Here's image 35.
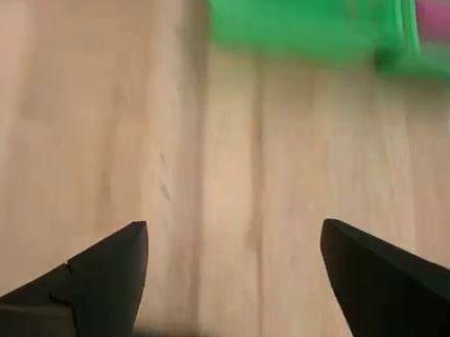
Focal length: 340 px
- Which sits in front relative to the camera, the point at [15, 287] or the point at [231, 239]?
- the point at [15, 287]
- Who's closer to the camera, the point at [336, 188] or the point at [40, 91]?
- the point at [40, 91]
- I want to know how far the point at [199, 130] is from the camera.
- 262 mm
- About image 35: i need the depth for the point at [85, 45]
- 252 mm
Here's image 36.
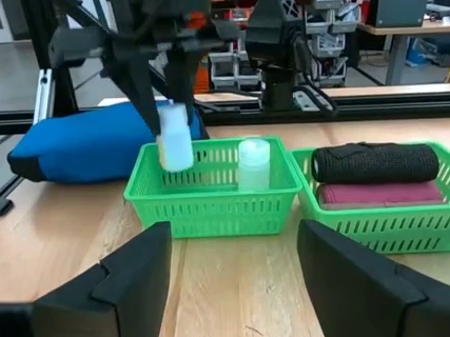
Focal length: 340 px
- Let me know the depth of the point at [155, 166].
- 370 mm
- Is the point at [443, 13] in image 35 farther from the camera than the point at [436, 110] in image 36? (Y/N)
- N
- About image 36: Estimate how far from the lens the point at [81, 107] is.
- 603 mm
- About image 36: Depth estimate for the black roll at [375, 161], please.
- 311 mm
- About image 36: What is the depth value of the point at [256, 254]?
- 299 mm
